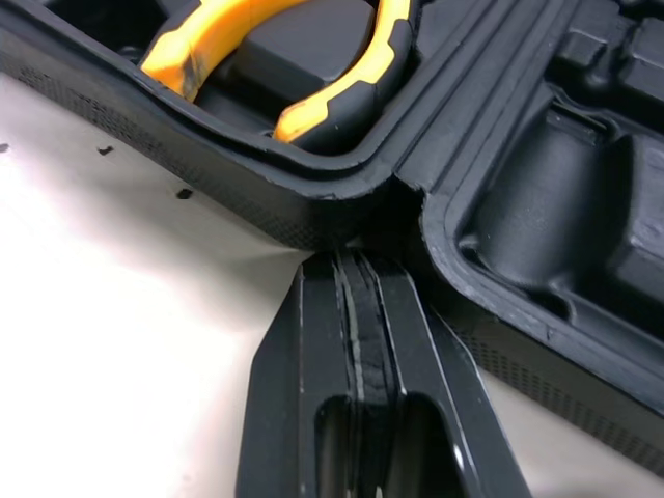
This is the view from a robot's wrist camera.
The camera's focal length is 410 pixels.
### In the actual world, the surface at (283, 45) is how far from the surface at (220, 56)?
1.6 centimeters

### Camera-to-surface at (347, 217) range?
7.4 centimeters

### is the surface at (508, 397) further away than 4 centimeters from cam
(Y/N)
Y

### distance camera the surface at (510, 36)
10.6 centimeters

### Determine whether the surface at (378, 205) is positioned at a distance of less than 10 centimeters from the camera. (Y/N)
Y

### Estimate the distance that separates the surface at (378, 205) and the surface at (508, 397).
5.1 centimeters

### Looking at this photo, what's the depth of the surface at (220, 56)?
10.0 centimeters

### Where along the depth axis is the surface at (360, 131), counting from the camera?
8.7 centimeters

